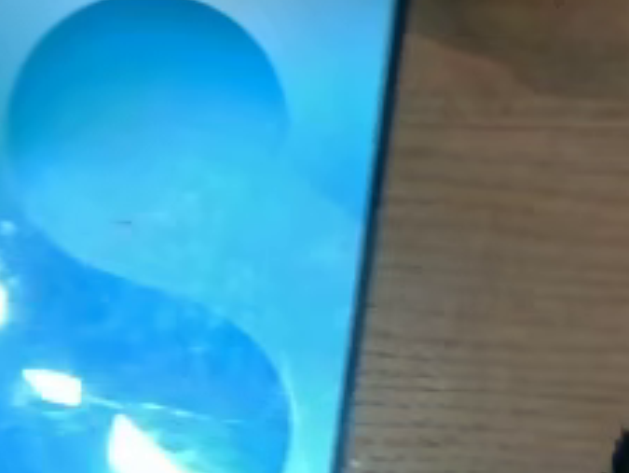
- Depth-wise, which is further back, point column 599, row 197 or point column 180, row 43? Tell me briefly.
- Point column 599, row 197 lies farther out.
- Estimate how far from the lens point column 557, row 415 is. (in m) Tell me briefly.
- Point column 557, row 415 sits about 0.180 m away.
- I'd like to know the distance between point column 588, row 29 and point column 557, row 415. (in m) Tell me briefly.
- My estimate is 0.072 m.
